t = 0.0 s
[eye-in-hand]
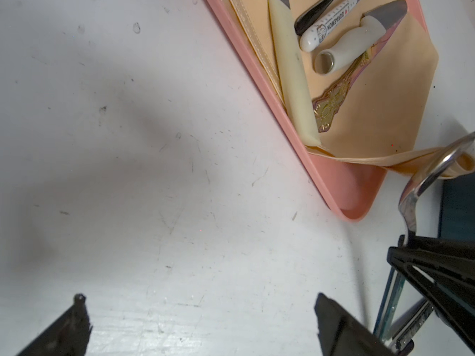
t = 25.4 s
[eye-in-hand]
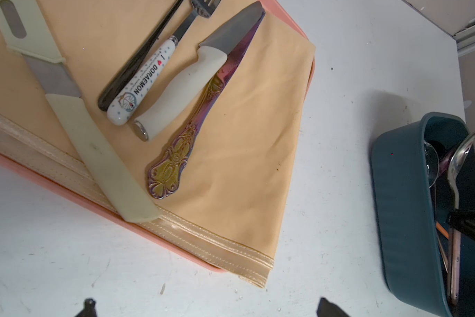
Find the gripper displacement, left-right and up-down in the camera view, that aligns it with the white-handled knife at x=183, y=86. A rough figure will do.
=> left by 0.02 m; up by 0.07 m
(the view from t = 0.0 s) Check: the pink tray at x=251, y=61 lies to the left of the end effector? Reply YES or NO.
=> NO
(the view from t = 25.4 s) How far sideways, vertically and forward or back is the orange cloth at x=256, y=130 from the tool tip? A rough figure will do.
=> right by 0.05 m; up by 0.03 m; forward by 0.17 m
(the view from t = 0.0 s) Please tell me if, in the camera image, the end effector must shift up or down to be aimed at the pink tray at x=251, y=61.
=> up
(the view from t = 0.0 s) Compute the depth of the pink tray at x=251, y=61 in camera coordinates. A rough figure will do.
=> 0.16 m
